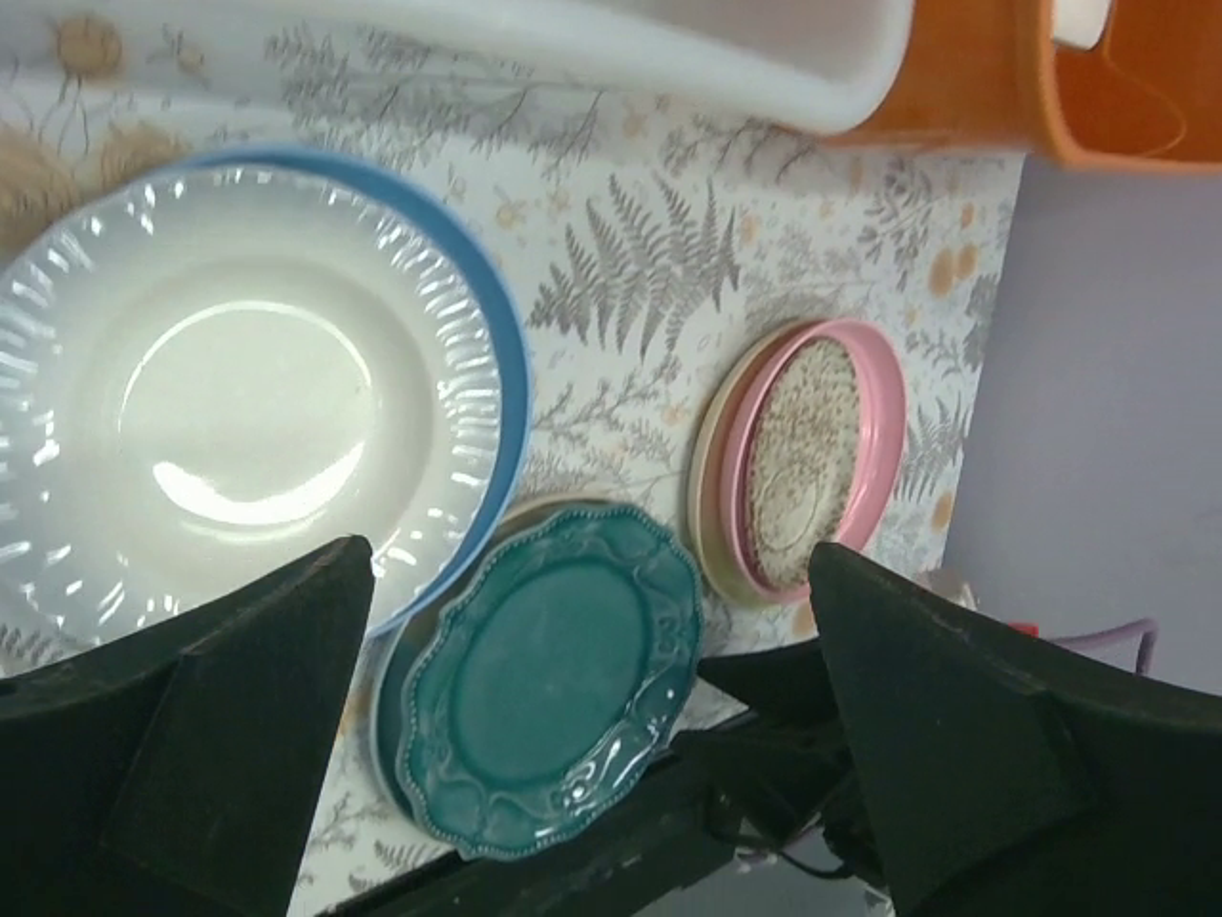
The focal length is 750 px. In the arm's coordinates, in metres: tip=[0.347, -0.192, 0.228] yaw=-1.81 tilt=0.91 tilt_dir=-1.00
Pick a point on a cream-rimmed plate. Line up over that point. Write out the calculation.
Cream-rimmed plate: pixel (249, 367)
Where the gripper would land: (255, 410)
Error right in the image ~ 0.000 m
Error up in the image ~ 0.017 m
Image right, in the arm's axes = (cos(yaw), sin(yaw)) = (cos(-1.81), sin(-1.81)) = (-0.237, -0.972)
Image up, in the arm's axes = (-sin(yaw), cos(yaw)) = (0.972, -0.237)
Move = error right * image right + error up * image up = 0.000 * (-0.237, -0.972) + 0.017 * (0.972, -0.237) = (0.017, -0.004) m
New position = tip + move = (0.347, -0.192) + (0.017, -0.004) = (0.364, -0.196) m
Length of the move = sqrt(0.017**2 + (-0.004)**2) = 0.017 m
Lined up to begin with (within 0.02 m)? 0.017 < 0.02, so yes
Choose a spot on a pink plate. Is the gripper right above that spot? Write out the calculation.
Pink plate: pixel (875, 363)
Where the gripper would land: (255, 410)
Error right in the image ~ 0.404 m
Error up in the image ~ -0.011 m (as if seen from straight overhead; perspective puts the point's pixel above the landing spot)
Image right, in the arm's axes = (cos(yaw), sin(yaw)) = (cos(-1.81), sin(-1.81)) = (-0.237, -0.972)
Image up, in the arm's axes = (-sin(yaw), cos(yaw)) = (0.972, -0.237)
Move = error right * image right + error up * image up = 0.404 * (-0.237, -0.972) + (-0.011) * (0.972, -0.237) = (-0.106, -0.390) m
New position = tip + move = (0.347, -0.192) + (-0.106, -0.390) = (0.241, -0.582) m
Length of the move = sqrt((-0.106)**2 + (-0.390)**2) = 0.404 m
Lined up (within 0.02 m)? 0.404 >= 0.02, so no
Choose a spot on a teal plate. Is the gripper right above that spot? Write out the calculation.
Teal plate: pixel (548, 686)
Where the gripper would land: (255, 410)
Error right in the image ~ 0.134 m
Error up in the image ~ -0.171 m
Image right, in the arm's axes = (cos(yaw), sin(yaw)) = (cos(-1.81), sin(-1.81)) = (-0.237, -0.972)
Image up, in the arm's axes = (-sin(yaw), cos(yaw)) = (0.972, -0.237)
Move = error right * image right + error up * image up = 0.134 * (-0.237, -0.972) + (-0.171) * (0.972, -0.237) = (-0.198, -0.090) m
New position = tip + move = (0.347, -0.192) + (-0.198, -0.090) = (0.149, -0.282) m
Length of the move = sqrt((-0.198)**2 + (-0.090)**2) = 0.217 m
Lined up (within 0.02 m)? 0.217 >= 0.02, so no
